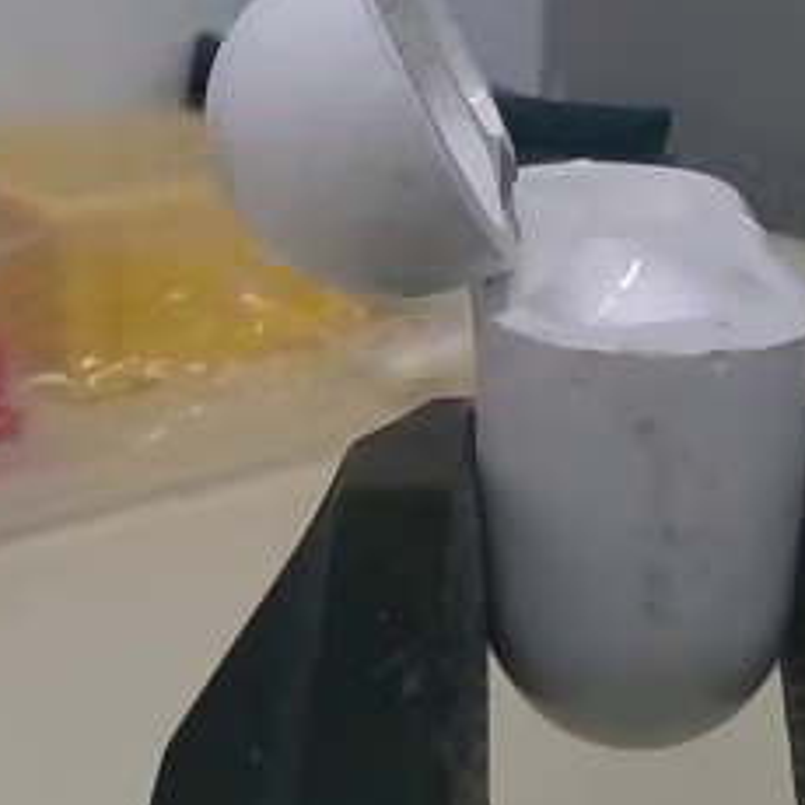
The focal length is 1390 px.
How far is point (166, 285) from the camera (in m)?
0.491
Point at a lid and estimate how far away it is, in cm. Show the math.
Position in the image: (362, 145)
Edge pixels: (232, 200), (482, 75)
Apparent size = √((482 - 232)² + (200 - 75)²) = 280 px
Real size ≈ 1.6 cm
Depth = focal length × real size / apparent size = 1390 × 1.6 / 280 = 7.9 cm
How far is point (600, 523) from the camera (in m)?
0.077
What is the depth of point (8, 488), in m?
0.418
